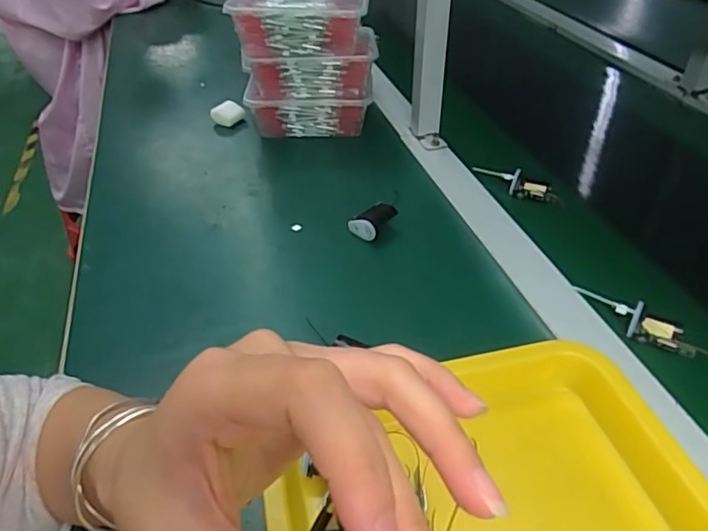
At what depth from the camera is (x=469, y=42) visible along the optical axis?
1.341m

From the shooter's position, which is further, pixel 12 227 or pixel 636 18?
pixel 12 227

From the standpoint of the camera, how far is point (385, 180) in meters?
0.656

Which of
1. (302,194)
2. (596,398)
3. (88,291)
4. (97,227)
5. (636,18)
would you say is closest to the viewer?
(596,398)

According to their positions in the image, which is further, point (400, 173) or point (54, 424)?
point (400, 173)

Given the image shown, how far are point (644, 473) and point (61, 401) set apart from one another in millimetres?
357

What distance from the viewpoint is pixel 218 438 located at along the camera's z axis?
0.464 ft

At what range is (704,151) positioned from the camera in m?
0.792

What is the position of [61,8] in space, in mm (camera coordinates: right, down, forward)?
(-572, -504, 1086)

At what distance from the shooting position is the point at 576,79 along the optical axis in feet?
3.542

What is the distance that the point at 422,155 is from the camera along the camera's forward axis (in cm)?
72.6

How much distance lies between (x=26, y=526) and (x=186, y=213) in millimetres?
374

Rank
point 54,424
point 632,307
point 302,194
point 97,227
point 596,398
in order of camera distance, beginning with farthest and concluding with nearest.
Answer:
point 302,194 > point 97,227 > point 632,307 > point 596,398 > point 54,424

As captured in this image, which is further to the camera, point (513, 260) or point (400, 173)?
point (400, 173)

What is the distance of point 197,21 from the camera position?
1.127 m

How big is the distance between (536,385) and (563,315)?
101 mm

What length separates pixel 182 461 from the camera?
146 mm

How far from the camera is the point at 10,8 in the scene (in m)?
1.118

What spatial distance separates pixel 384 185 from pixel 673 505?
42.3cm

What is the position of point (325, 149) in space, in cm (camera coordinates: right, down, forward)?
(-3.8, -15.2, 72.9)

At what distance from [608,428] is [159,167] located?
566 mm

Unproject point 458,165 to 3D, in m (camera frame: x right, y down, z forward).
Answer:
(0.132, -0.127, 0.704)

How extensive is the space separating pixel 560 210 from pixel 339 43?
1.053ft
